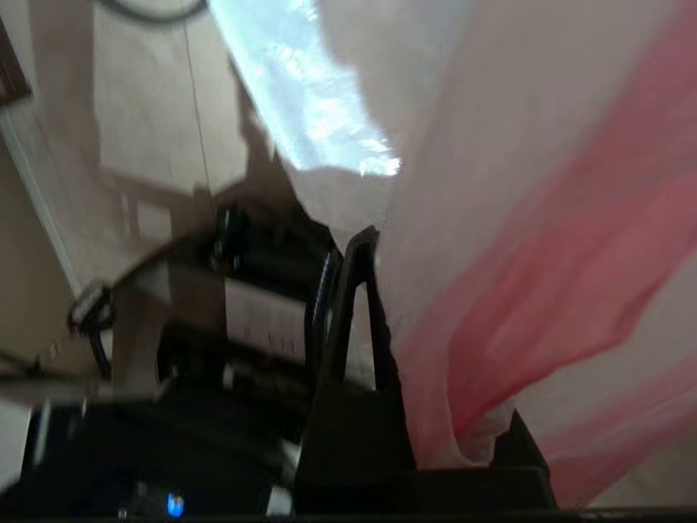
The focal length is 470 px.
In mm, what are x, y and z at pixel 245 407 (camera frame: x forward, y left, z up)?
(449, 100, -140)

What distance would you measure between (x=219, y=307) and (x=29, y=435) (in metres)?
0.20

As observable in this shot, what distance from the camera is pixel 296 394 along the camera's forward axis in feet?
1.72

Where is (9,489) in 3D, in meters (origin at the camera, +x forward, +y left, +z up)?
(0.282, 0.207, -0.139)

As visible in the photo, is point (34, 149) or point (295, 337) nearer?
point (295, 337)

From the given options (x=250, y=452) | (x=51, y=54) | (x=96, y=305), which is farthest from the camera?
(x=51, y=54)

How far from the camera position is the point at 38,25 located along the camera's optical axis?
2.060 ft

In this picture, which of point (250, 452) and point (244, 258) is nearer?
point (250, 452)

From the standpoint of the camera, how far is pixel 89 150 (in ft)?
2.37

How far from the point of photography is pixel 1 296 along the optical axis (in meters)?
0.80

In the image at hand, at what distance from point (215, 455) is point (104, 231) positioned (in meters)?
0.60

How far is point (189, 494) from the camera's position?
319 millimetres

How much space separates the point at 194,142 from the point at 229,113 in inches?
2.94

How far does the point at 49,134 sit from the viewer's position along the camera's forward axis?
0.73 metres

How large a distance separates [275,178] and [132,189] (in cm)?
24.7

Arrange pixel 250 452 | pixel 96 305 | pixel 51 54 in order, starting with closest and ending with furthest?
1. pixel 250 452
2. pixel 96 305
3. pixel 51 54

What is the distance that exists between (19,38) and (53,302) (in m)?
0.47

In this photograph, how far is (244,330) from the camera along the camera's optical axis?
500 millimetres

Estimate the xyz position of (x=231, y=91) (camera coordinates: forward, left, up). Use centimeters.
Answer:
(61.5, 15.4, 22.4)

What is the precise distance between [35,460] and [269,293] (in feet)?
0.75

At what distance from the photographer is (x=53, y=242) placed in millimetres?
859

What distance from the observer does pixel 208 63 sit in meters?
0.60

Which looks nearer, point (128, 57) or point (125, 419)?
point (125, 419)
